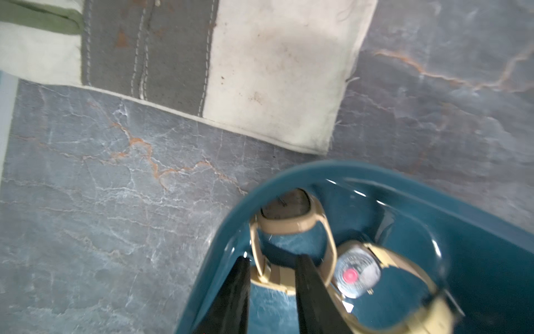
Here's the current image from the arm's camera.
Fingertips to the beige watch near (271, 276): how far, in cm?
3.5 centimeters.

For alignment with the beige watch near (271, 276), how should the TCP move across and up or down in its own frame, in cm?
0.1 centimeters to the right; 3.1 centimeters down.

